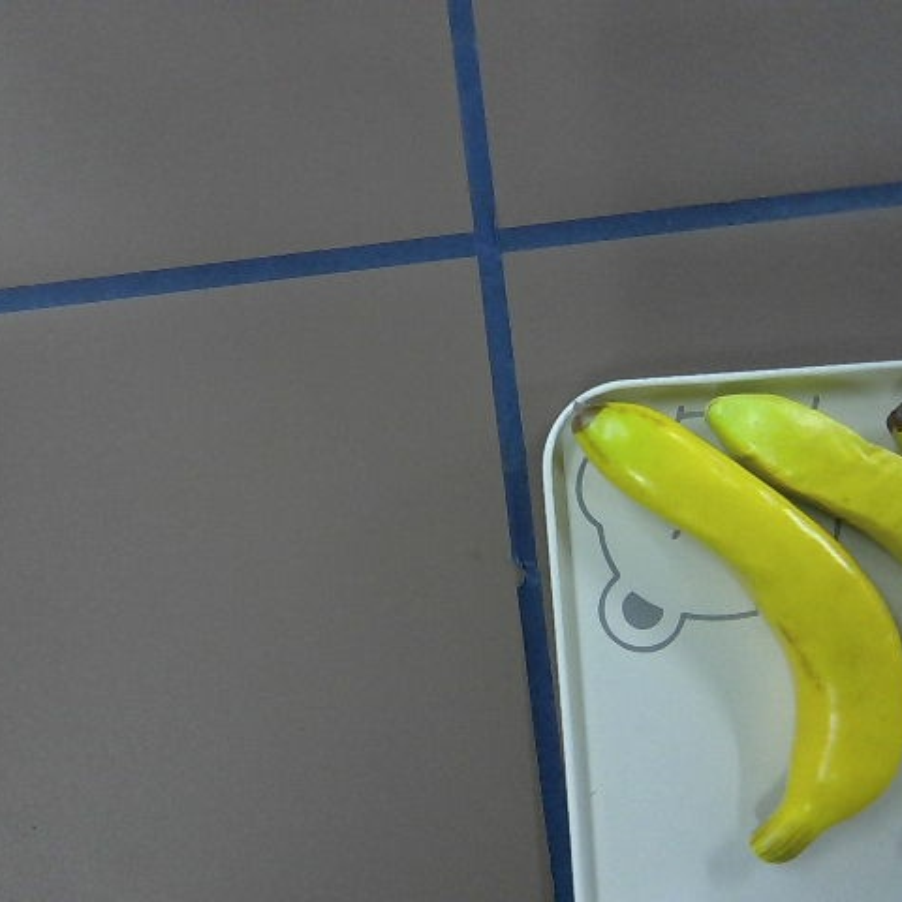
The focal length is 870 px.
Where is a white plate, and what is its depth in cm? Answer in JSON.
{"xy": [673, 675], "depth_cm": 35.7}
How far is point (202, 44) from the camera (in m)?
0.36
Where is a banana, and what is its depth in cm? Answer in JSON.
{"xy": [824, 609], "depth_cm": 32.4}
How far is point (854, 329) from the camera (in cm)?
35.7
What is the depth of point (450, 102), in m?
0.36
